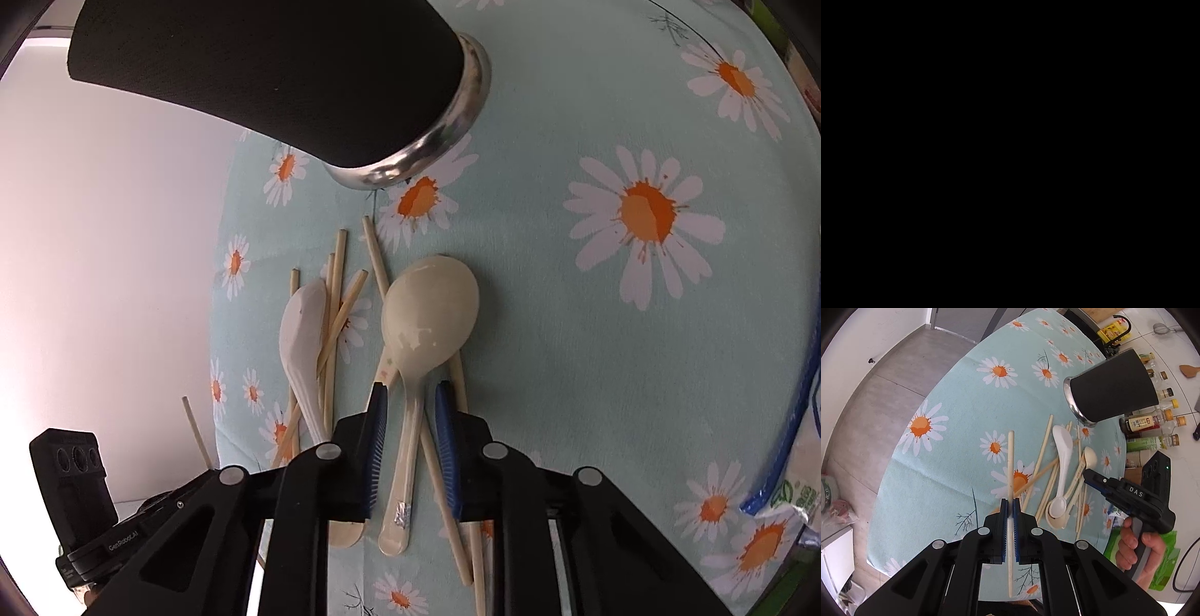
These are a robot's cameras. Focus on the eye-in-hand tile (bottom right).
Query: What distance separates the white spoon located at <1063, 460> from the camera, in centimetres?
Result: 19.2
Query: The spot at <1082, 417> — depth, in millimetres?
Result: 246
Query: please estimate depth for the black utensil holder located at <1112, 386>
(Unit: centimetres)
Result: 16.0
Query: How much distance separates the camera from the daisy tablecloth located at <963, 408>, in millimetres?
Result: 155
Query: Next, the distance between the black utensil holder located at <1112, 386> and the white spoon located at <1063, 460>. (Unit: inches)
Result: 5.7
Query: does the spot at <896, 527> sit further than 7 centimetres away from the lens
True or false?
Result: true
